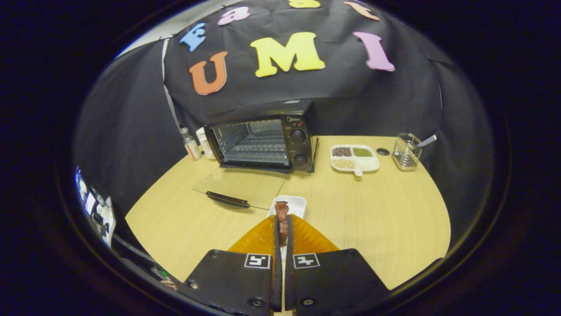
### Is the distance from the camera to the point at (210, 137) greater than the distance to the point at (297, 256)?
yes

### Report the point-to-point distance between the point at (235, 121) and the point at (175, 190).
Around 38.9 centimeters, point to point.

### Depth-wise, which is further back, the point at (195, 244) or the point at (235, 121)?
the point at (235, 121)

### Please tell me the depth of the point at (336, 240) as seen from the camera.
About 21.4 centimeters.

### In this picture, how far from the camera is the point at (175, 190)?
The depth is 41.0 centimeters.

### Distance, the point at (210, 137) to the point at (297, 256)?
approx 46.8 centimeters

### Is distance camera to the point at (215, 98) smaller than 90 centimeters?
yes

